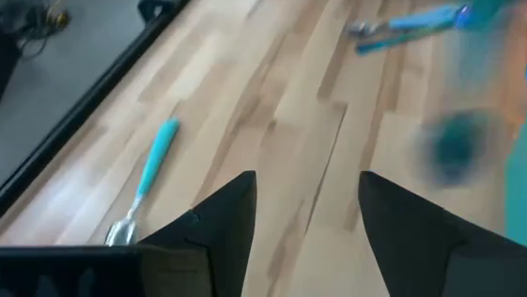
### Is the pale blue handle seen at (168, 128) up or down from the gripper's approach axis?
Move down.

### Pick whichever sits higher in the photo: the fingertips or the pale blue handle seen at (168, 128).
The pale blue handle seen at (168, 128) is higher in the photo.

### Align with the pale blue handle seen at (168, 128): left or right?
Should be left.

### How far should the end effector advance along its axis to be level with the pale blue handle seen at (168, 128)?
27.3 centimeters from the fingertips.

